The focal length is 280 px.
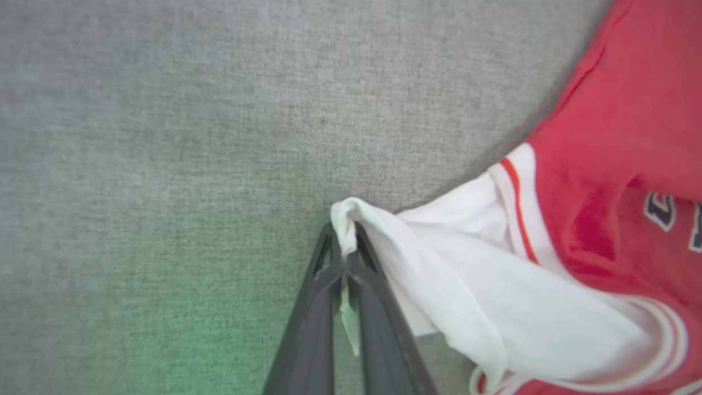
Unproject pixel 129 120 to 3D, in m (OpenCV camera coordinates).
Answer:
(-0.072, -0.025, 0.087)

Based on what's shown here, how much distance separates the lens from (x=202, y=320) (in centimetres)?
9.6

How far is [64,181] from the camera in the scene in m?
0.085

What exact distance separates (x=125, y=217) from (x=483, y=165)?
5.01 inches

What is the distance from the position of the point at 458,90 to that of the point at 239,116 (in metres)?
0.079

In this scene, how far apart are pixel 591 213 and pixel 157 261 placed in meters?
0.172

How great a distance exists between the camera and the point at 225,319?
97 millimetres

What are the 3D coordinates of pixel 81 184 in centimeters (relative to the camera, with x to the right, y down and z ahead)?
(-8.8, -0.4, 8.6)

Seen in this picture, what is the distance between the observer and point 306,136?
0.095m

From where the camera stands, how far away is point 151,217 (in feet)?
0.294

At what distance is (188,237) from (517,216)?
0.414 ft

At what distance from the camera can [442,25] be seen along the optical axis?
0.337 ft

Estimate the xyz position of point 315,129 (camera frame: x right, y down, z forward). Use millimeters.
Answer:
(-12, -24, 95)

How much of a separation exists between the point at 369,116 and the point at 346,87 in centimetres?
1.3

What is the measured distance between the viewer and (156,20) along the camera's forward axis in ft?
0.287

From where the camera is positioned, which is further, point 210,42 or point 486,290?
point 486,290

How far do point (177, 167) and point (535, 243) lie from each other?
14.2 cm

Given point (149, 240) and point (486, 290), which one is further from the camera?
point (486, 290)

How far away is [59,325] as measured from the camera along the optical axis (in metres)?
0.088

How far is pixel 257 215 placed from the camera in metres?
0.095
